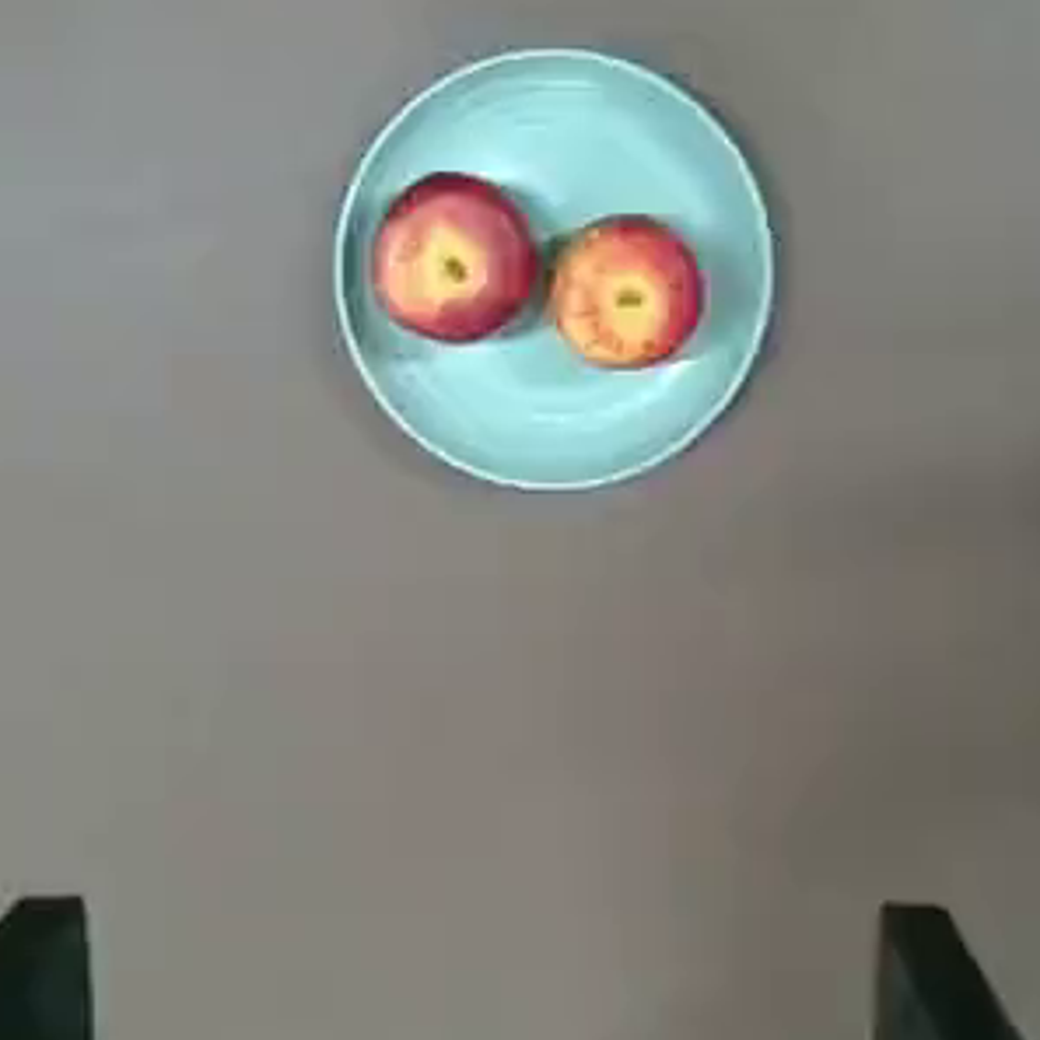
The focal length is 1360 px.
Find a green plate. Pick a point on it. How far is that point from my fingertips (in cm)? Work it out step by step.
Where the fingertips would meet: at (491, 926), depth ≈ 15.6 cm
Green plate: at (583, 134), depth ≈ 62.8 cm
Ahead = object depth − fingertip depth = 62.8 − 15.6 = 47.2 cm
Right of the fingertips ≈ 1.8 cm
Down from the fingertips ≈ -21.3 cm
Distance = √(ahead² + right² + down²) = √(47.2² + 1.8² + (-21.3)²) = 51.8 cm
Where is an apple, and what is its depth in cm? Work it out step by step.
Pixel: (453, 253)
Opposite edges: (394, 317), (511, 201)
Size in the image = √((511 − 394)² + (317 − 201)²) = 165 px
Real size ≈ 7.0 cm
Distance from the camera = focal length × real size ÷ size in the image = 1360 × 7.0 ÷ 165 = 57.7 cm
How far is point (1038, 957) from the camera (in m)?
0.702
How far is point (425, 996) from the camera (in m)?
0.719
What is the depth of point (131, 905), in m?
0.716
